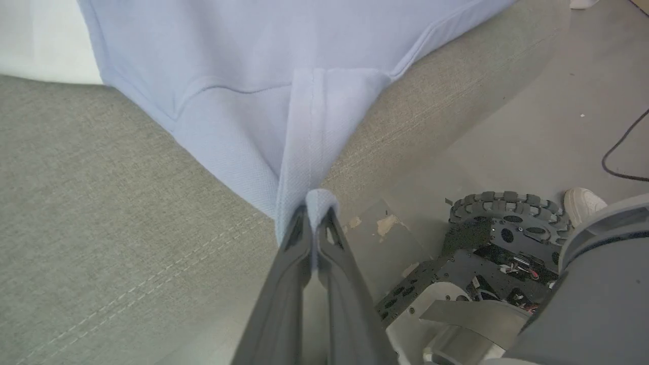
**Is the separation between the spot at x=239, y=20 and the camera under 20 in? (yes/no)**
yes

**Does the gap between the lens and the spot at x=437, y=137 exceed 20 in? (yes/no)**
no

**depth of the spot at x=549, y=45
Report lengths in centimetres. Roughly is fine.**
Estimated at 35 cm.

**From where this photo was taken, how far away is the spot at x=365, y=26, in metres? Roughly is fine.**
The camera is 0.21 m from the spot at x=365, y=26.

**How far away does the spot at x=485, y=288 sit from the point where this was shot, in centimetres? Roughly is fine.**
The depth is 42 cm.

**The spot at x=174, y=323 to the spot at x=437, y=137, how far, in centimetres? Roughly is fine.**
The distance is about 31 cm.

